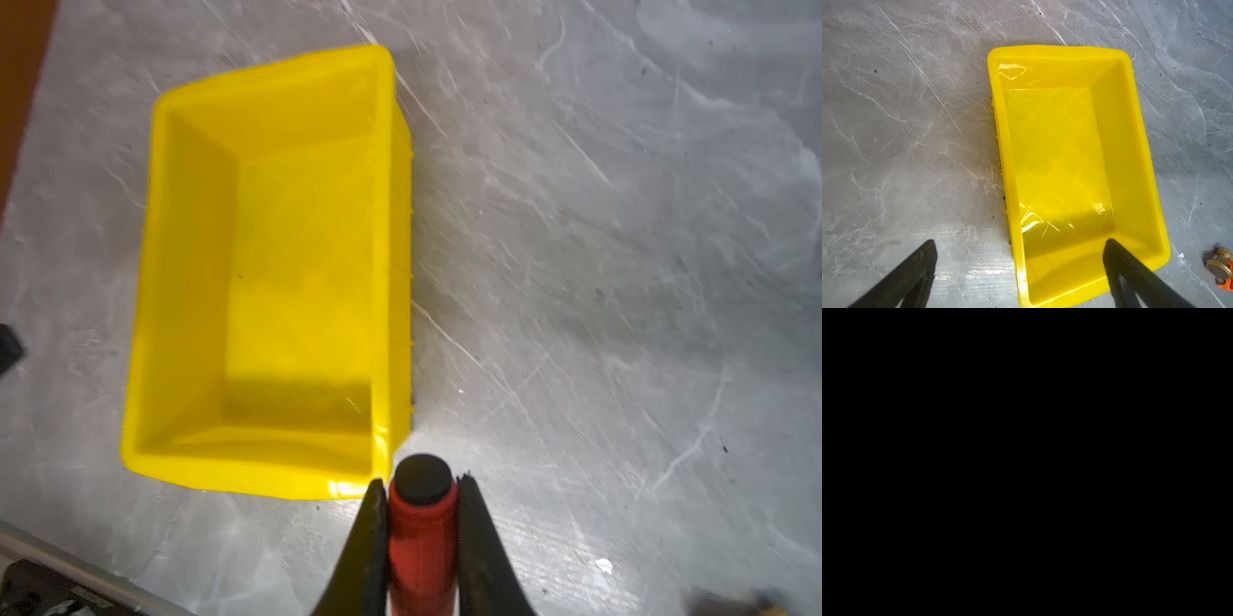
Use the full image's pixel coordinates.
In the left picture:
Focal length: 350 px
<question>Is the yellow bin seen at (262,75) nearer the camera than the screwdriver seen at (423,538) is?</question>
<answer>no</answer>
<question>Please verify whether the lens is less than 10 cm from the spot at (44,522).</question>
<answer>no</answer>
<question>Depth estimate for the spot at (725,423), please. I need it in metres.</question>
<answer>0.197 m</answer>
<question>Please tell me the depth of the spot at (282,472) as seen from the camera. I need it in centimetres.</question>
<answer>19.2 cm</answer>
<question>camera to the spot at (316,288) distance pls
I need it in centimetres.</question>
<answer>28.4 cm</answer>
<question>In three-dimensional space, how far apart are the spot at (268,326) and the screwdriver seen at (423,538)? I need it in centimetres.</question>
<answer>25.4 cm</answer>
